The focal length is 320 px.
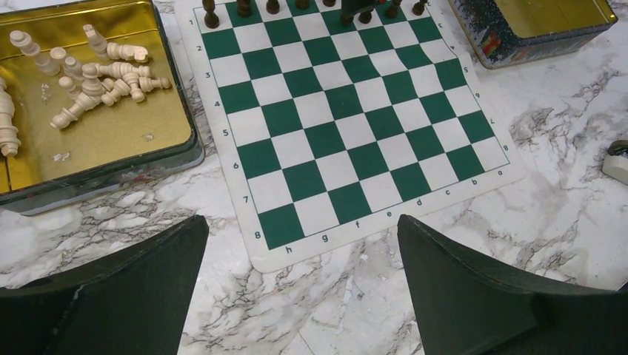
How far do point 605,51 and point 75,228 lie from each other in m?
0.703

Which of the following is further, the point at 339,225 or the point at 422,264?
the point at 339,225

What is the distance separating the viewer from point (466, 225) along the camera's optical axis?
1.140ft

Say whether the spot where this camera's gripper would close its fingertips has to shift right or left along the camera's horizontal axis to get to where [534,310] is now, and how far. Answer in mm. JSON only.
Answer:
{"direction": "right", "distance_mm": 47}

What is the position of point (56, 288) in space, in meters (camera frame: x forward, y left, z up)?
(0.066, 0.054, -0.022)

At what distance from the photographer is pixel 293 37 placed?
0.385 meters

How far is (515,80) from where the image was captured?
0.420 m

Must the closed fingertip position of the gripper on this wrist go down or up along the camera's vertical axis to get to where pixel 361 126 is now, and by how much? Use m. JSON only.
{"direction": "up", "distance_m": 0.081}

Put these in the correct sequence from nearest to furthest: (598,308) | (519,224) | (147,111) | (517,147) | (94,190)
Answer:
(598,308) < (94,190) < (147,111) < (519,224) < (517,147)

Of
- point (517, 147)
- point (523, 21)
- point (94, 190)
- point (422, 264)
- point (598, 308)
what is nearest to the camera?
point (598, 308)

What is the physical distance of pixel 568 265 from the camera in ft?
1.157

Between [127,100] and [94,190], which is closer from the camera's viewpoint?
[94,190]

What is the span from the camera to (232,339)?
0.281m

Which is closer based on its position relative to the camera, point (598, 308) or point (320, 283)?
point (598, 308)

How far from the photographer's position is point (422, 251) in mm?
115

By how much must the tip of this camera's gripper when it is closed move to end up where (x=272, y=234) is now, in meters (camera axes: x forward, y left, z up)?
(0.163, 0.036, -0.033)

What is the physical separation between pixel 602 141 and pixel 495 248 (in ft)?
0.746

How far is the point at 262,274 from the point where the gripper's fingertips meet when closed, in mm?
172

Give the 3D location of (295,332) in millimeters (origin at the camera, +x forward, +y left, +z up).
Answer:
(291, 19, -138)

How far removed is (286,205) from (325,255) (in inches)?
2.46

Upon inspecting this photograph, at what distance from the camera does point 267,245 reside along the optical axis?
30.8 cm

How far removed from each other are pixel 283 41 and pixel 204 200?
0.690 feet

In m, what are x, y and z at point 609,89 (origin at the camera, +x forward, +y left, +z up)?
(0.442, -0.408, 0.127)

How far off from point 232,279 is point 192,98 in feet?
0.634

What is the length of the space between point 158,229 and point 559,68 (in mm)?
543

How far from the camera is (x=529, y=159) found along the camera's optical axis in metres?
0.387

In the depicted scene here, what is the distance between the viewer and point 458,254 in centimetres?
9.6
